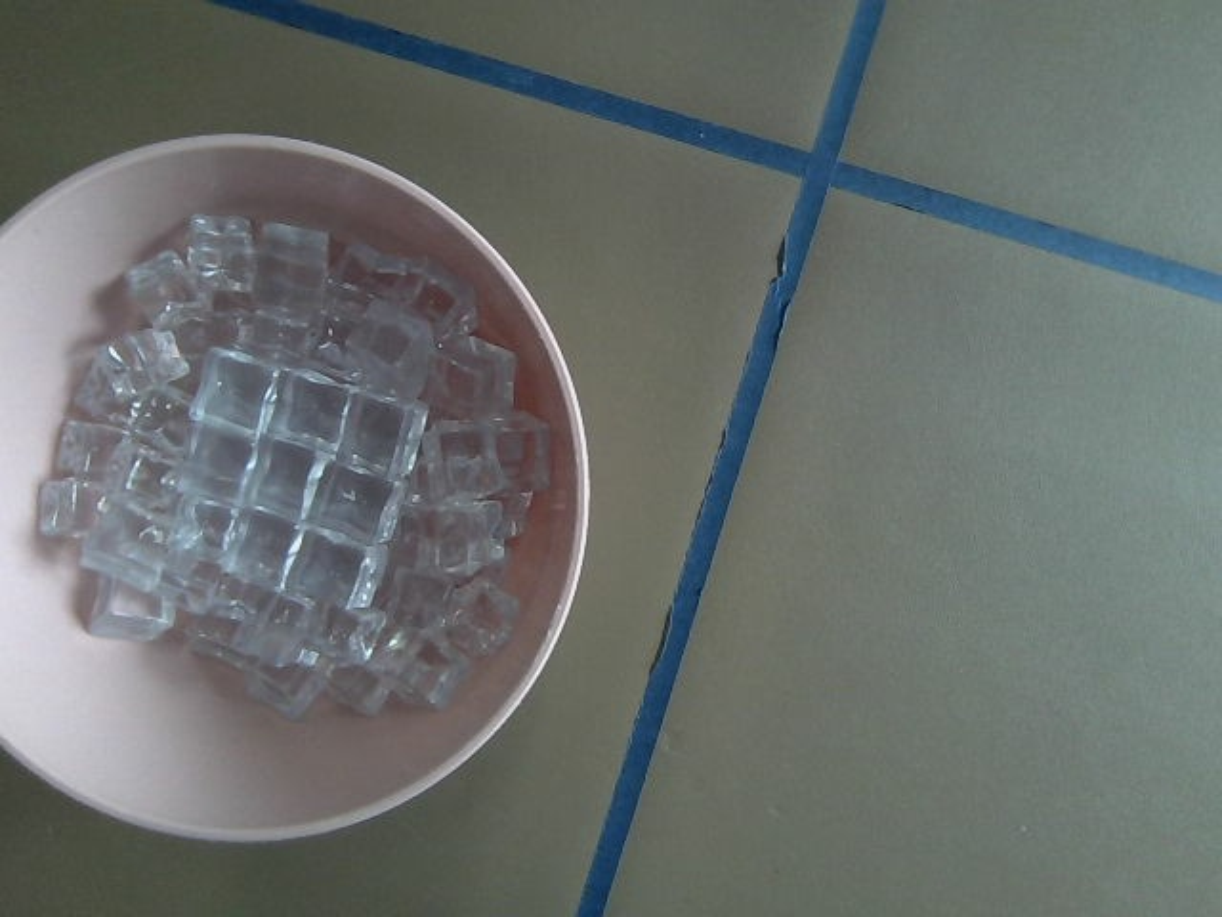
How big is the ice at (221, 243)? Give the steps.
True size ≈ 2.3 cm
Opposite edges: (221, 216), (221, 289)
Apparent size = 289 - 216 = 73 px
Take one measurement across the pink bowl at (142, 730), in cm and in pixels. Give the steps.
True size ≈ 20.0 cm
Opposite edges: (294, 142), (294, 835)
Apparent size = 835 - 142 = 693 px
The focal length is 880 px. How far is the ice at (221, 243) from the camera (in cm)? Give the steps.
Depth = focal length * true size / apparent size = 880 * 2.3 / 73 = 27.7 cm
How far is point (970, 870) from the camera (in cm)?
34.3
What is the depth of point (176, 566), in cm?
29.9
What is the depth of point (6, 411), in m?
0.286
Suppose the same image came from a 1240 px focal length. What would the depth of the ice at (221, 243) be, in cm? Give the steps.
Depth = focal length * true size / apparent size = 1240 * 2.3 / 73 = 39.1 cm
